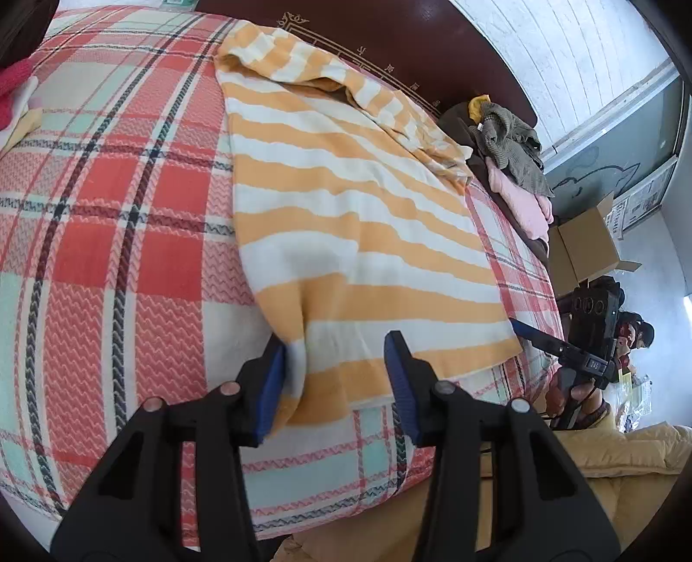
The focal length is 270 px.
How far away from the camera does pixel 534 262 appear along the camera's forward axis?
0.553m

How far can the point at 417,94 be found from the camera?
0.460 metres

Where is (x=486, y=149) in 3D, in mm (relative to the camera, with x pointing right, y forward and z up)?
(301, 427, 249)

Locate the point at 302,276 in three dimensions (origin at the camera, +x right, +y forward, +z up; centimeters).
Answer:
(-1.7, 14.1, -0.1)

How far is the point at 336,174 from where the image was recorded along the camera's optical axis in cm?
19.5

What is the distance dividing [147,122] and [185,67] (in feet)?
0.319

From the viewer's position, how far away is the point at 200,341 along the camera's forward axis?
107mm

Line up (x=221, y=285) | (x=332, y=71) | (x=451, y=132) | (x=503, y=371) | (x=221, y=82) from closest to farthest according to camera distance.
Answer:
(x=221, y=285) < (x=221, y=82) < (x=332, y=71) < (x=503, y=371) < (x=451, y=132)

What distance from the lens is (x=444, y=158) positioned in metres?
0.315

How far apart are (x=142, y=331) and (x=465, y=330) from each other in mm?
239

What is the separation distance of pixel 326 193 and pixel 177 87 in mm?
160

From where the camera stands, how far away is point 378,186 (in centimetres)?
21.8

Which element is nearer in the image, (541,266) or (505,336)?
(505,336)

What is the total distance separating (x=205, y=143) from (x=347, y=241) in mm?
116

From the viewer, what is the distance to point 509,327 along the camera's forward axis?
283mm

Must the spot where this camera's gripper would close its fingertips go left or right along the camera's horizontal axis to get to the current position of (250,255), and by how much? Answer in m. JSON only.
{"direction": "left", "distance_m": 0.043}

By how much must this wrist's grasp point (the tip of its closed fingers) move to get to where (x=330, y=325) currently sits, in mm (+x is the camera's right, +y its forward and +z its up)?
(-2, 12, 7)

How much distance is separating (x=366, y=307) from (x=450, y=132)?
0.429 metres

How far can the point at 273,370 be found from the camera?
92mm

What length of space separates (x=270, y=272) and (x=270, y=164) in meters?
0.081

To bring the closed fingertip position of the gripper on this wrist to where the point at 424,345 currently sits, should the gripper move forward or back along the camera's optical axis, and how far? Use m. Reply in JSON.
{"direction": "forward", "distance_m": 0.046}

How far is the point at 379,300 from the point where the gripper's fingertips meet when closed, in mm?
51

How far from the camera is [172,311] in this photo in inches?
4.09

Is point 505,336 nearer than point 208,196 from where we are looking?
No

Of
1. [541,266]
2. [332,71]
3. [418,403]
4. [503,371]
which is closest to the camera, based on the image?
[418,403]

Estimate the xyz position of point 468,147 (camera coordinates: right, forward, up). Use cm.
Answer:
(21.5, 35.7, 20.5)
